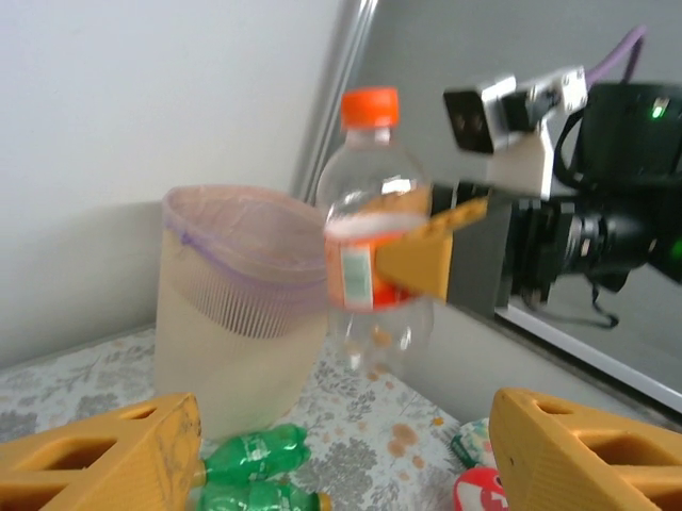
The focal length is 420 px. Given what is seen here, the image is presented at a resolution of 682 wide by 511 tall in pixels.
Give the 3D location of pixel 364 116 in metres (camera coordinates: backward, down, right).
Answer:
(-0.214, -0.071, 0.015)

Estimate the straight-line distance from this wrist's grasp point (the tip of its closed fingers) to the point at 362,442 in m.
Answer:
0.635

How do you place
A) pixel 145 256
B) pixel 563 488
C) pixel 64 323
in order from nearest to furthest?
pixel 563 488 → pixel 64 323 → pixel 145 256

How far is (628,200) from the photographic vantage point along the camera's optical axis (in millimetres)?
278

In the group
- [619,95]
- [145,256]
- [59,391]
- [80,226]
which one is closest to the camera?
[619,95]

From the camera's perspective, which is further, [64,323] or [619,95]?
[64,323]

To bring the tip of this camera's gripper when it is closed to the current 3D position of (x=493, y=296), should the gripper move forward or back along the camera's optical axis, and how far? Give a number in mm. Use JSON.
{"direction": "forward", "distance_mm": 127}

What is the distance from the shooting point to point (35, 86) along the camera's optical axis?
0.508 metres

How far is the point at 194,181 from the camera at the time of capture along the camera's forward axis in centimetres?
76.0

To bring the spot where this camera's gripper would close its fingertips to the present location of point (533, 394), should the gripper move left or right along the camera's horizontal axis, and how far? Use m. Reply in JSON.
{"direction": "right", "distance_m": 0.039}

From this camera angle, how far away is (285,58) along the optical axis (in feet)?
2.618

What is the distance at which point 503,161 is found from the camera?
0.252 meters

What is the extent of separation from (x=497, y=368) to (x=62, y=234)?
0.825 m

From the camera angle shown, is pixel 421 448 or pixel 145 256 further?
pixel 145 256

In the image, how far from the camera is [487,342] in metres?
0.870

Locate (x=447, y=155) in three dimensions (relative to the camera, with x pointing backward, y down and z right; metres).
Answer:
(-0.837, -0.200, 0.221)

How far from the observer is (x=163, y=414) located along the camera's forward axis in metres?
0.079

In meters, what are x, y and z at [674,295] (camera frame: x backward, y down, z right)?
(-0.667, 0.064, 0.542)

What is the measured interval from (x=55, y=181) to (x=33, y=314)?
0.704 ft

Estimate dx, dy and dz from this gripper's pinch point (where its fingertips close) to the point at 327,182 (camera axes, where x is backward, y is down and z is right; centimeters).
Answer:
(-14.3, -7.6, -0.7)

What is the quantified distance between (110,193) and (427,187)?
22.43 inches

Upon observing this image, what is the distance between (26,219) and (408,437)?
0.668m

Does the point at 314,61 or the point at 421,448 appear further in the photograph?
the point at 314,61

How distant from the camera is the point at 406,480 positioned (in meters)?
0.627

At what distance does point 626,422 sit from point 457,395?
3.033 ft

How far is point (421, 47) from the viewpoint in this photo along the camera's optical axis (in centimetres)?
82.7

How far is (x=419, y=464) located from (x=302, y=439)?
21.5cm
